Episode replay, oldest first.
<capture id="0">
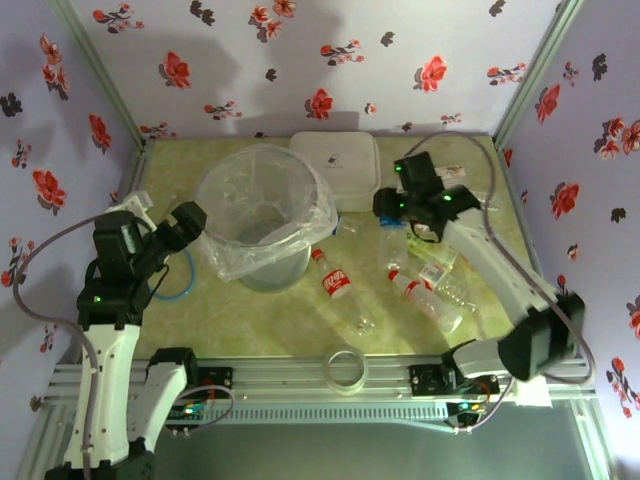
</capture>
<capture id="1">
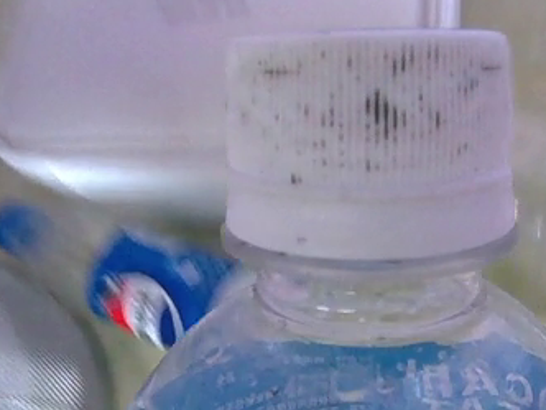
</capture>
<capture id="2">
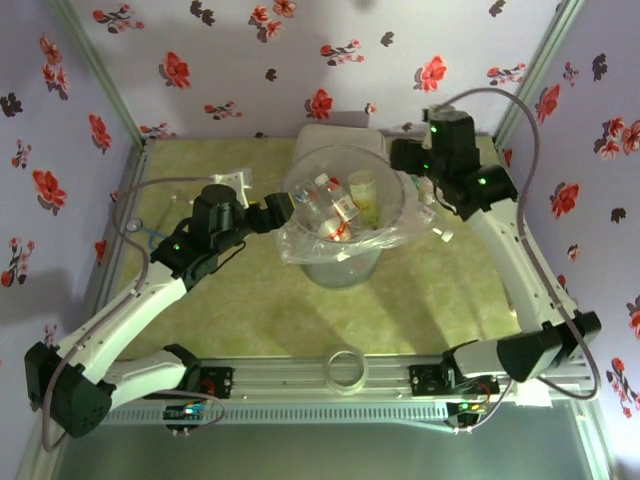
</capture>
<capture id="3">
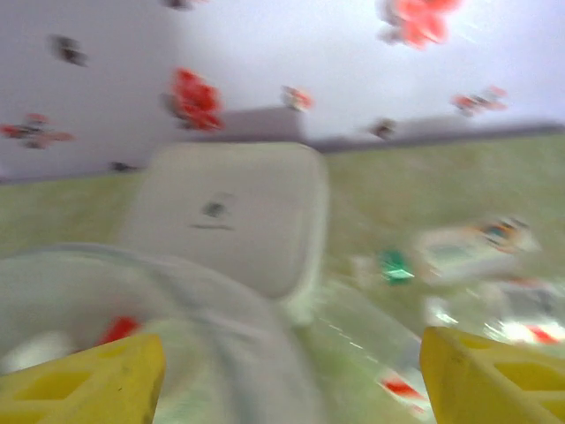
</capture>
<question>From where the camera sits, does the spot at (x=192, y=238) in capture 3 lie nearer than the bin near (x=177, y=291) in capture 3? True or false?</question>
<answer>False.</answer>
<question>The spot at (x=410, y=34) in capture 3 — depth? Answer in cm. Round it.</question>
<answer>42 centimetres.</answer>
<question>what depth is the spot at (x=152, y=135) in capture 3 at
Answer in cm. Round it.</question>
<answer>58 centimetres.</answer>
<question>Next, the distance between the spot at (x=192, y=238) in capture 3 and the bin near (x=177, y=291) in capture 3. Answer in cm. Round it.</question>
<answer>25 centimetres.</answer>
